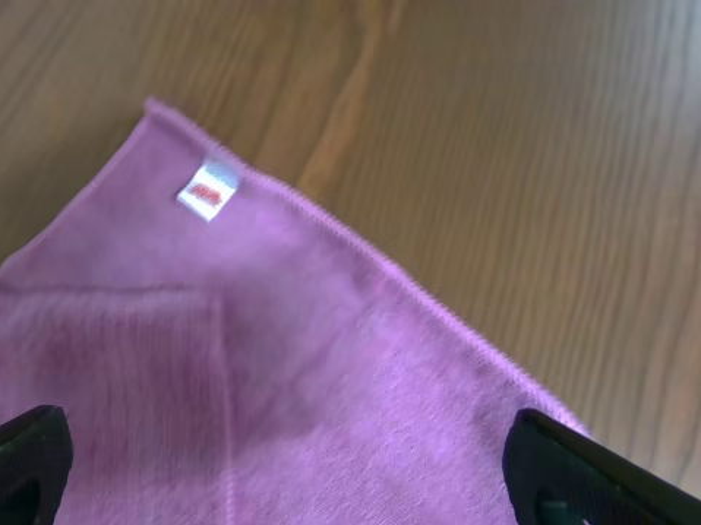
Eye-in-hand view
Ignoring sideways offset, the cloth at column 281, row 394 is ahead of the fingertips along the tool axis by 9 cm.
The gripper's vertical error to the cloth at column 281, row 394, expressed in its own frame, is 7 cm down.
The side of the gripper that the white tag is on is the left.
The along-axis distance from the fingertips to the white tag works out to 17 cm.
